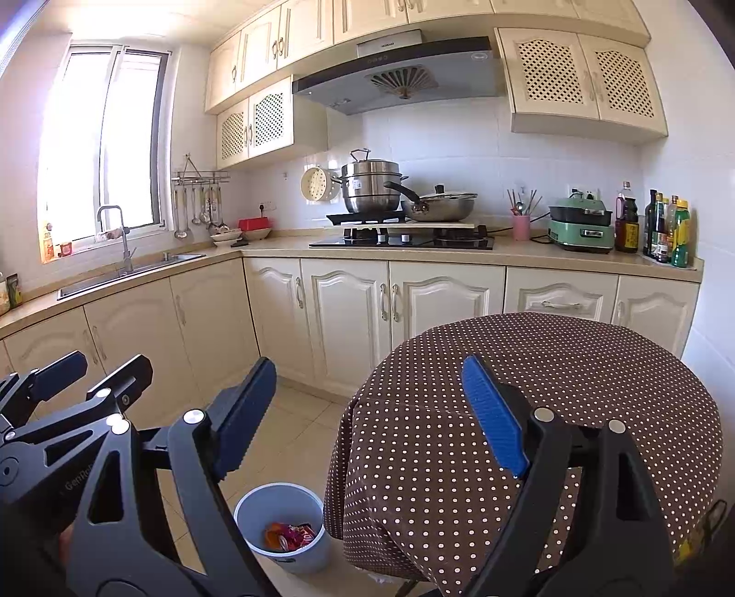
Q1. how far apart pixel [396, 119] and pixel [363, 347]
[m]
A1. It's about 1.217 m.

Q2. How far is pixel [363, 347] from me, looking through this camera (m)?
A2. Approximately 1.165 m.

Q3. From the viewpoint of this shot, is pixel [310, 346] under 1.8 m away?
A3. Yep

